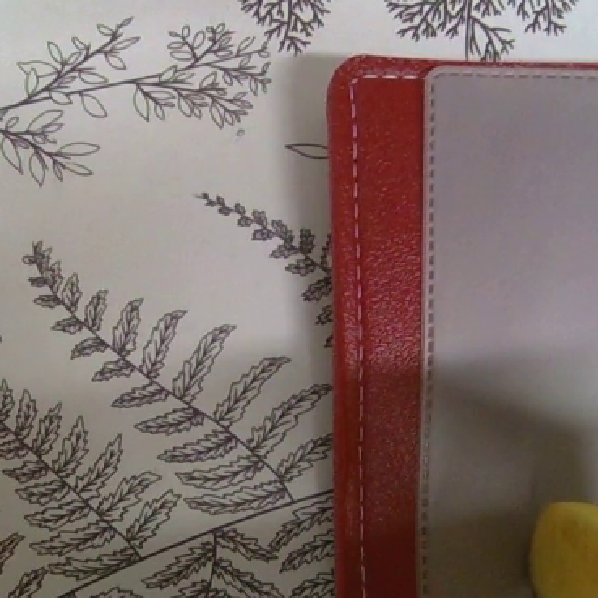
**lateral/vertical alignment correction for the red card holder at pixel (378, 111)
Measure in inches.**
0.9 in to the right and 2.3 in up

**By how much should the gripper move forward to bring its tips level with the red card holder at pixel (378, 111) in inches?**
about 1.0 in

